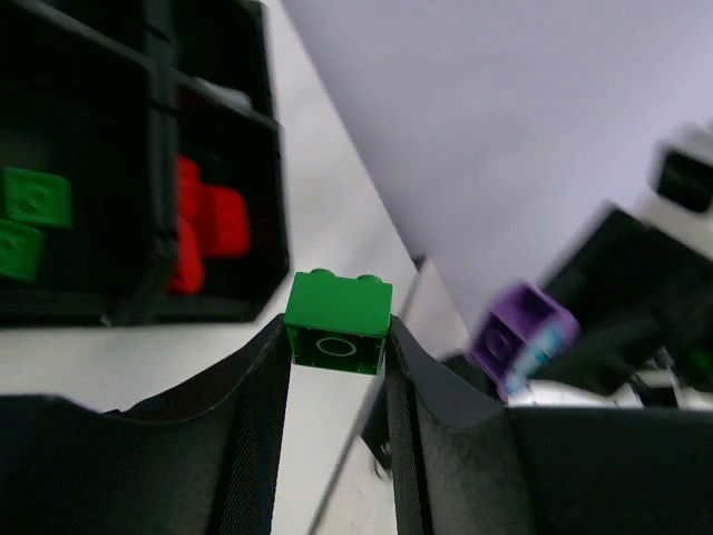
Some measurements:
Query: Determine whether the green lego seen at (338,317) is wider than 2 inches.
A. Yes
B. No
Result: B
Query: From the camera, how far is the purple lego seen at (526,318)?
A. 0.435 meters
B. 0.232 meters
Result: B
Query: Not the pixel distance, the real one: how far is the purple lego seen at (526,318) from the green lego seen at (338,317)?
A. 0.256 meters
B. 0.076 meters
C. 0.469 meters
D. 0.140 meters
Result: D
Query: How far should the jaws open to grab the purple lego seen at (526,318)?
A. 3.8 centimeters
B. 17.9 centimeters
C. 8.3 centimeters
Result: A
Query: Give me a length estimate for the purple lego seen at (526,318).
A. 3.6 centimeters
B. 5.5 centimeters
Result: B
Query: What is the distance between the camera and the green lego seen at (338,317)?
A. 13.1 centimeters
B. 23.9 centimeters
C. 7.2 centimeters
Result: A
